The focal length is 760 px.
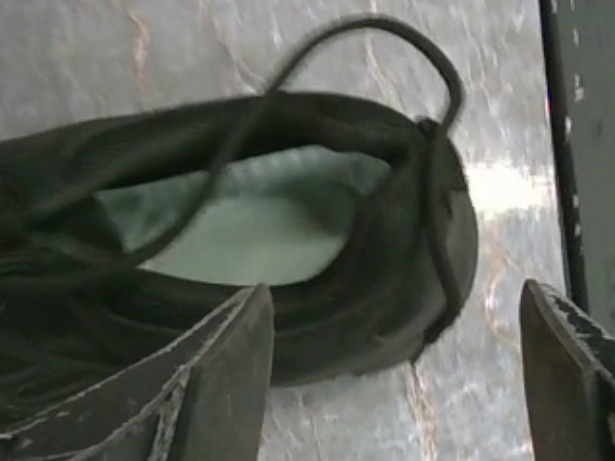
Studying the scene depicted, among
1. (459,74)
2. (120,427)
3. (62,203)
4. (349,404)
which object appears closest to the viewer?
(120,427)

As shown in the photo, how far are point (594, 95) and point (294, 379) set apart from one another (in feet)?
0.573

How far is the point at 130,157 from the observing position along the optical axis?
8.10 inches

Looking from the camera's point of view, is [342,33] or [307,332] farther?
[342,33]

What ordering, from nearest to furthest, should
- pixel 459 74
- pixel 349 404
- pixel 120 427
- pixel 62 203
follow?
pixel 120 427
pixel 62 203
pixel 349 404
pixel 459 74

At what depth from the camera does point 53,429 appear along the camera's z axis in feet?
0.277

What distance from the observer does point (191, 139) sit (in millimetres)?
214

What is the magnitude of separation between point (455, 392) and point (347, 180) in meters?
0.099

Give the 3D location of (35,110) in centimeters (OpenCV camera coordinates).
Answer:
(-10.4, -4.7, 30.7)

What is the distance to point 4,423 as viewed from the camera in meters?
0.234

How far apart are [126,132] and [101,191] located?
2.0 centimetres

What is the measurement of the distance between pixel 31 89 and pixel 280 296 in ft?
0.536

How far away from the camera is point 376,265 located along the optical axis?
0.190 meters

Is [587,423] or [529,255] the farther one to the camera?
[529,255]

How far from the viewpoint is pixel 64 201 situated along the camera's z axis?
19.4 cm

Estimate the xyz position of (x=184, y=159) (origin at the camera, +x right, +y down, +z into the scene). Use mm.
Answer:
(-34, -20, 218)

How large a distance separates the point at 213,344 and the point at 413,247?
0.089m

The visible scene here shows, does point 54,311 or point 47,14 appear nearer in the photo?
point 54,311

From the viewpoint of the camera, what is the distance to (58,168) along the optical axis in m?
0.198

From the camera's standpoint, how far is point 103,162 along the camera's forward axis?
20.2 cm

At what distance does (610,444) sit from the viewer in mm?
86

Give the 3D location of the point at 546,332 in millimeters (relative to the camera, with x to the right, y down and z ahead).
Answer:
(40, 17, 124)

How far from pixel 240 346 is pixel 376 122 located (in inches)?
3.26
